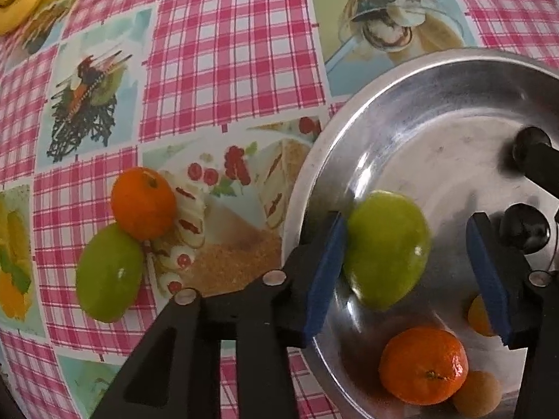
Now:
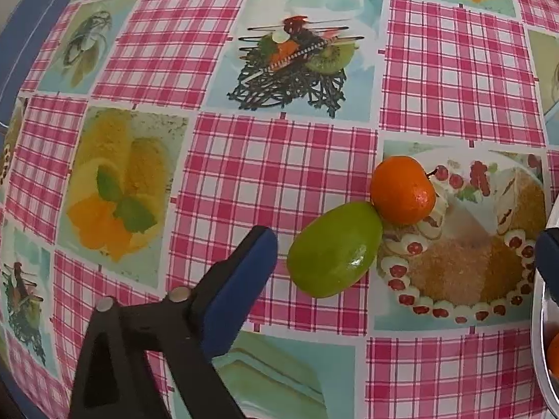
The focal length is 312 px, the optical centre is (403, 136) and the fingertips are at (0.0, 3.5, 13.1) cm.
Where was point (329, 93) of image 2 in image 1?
[105, 122]
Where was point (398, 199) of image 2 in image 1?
[121, 214]
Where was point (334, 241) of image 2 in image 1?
[97, 268]
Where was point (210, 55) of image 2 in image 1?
[36, 121]
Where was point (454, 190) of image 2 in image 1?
[210, 188]
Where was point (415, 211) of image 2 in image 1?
[137, 223]
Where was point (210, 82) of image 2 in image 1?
[37, 146]
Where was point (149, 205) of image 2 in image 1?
[25, 267]
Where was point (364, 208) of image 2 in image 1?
[112, 229]
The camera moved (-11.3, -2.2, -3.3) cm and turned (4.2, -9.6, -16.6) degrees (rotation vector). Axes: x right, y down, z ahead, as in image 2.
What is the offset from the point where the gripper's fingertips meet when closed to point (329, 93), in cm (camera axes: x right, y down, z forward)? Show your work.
Same point in image 1: (105, 122)
Lens distortion: too large to triangulate
Estimated depth ~ 19.8 cm
Right of the camera = (x - centre x) * depth / focal length = (329 - 403) * 19.8 / 312 = -4.7 cm
Down from the camera = (y - centre y) * depth / focal length = (93 - 136) * 19.8 / 312 = -2.7 cm
From the fingertips = (right, down, depth) - fingertips = (-4.7, -2.7, 19.8) - (0.0, 3.5, 13.1) = (-4.7, -6.2, 6.7) cm
Would closing now pinch that exact spot? no
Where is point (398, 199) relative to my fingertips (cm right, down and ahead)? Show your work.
Same point in image 1: (121, 214)
Lens distortion: too large to triangulate
Estimated depth ~ 14.8 cm
Right of the camera = (x - centre x) * depth / focal length = (398 - 403) * 14.8 / 312 = -0.2 cm
Down from the camera = (y - centre y) * depth / focal length = (199 - 136) * 14.8 / 312 = 3.0 cm
From the fingertips = (right, down, depth) - fingertips = (-0.2, 3.0, 14.8) - (0.0, 3.5, 13.1) = (-0.2, -0.5, 1.7) cm
Would closing now pinch that exact spot? no
